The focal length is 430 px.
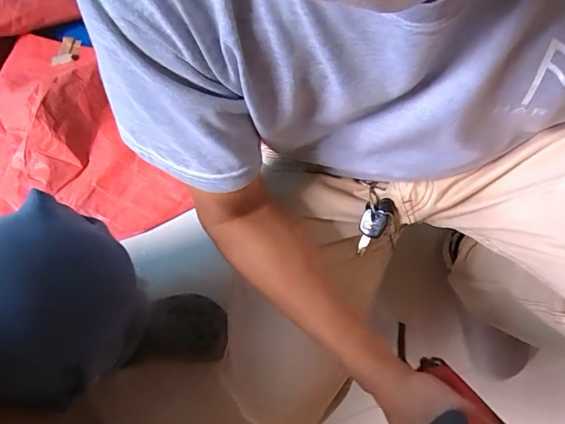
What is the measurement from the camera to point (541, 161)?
427 millimetres

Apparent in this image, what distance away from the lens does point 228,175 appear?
353mm

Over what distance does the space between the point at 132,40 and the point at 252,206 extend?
0.20 metres

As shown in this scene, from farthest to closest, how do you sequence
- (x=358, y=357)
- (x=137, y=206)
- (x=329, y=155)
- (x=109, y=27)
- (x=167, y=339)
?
(x=137, y=206)
(x=167, y=339)
(x=329, y=155)
(x=358, y=357)
(x=109, y=27)

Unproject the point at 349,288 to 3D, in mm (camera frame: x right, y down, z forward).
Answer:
(70, 79, 443)

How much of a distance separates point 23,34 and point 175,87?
0.80m

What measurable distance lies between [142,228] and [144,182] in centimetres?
9.5

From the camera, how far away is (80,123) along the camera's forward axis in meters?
0.83

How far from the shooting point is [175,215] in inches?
32.33

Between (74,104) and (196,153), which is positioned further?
(74,104)

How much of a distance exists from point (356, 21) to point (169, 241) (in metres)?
0.65

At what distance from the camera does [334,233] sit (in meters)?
0.48

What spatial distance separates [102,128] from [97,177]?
0.368 feet

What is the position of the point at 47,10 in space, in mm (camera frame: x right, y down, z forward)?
(-500, -428, 902)

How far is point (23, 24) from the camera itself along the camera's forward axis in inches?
33.50

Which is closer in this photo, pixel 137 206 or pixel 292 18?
pixel 292 18

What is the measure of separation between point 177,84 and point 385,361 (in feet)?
0.91

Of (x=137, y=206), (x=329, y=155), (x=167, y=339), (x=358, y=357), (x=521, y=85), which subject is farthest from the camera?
(x=137, y=206)

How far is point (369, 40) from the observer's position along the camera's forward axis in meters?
0.25

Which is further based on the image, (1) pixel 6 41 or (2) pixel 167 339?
(1) pixel 6 41

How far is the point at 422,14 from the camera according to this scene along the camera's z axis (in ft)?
0.68

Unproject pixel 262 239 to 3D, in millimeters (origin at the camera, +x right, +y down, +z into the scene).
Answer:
(-19, 26, 410)

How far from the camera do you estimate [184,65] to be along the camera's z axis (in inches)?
9.98
